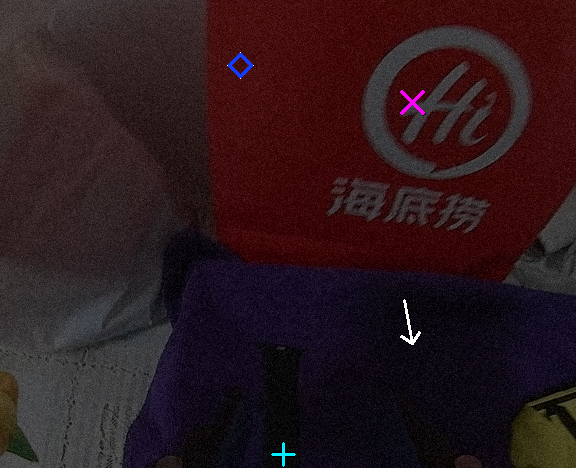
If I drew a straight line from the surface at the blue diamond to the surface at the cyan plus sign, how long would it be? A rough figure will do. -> Straight line: 8 inches.
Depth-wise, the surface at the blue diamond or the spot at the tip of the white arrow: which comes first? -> The surface at the blue diamond is nearer.
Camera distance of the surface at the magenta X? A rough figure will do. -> 6 inches or so.
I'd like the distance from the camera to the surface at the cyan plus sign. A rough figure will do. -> 7 inches or so.
